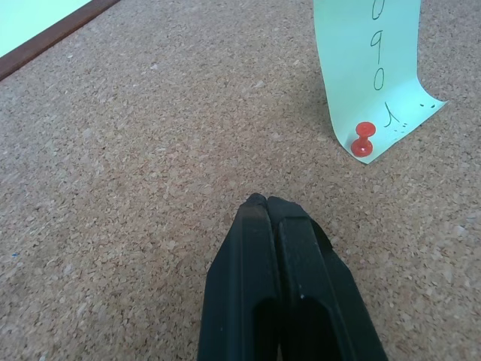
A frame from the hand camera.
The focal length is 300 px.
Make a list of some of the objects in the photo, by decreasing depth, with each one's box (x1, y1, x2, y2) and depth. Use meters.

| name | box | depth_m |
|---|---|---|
| red push pin | [351, 122, 376, 157] | 0.114 |
| green paper note | [313, 0, 445, 163] | 0.109 |

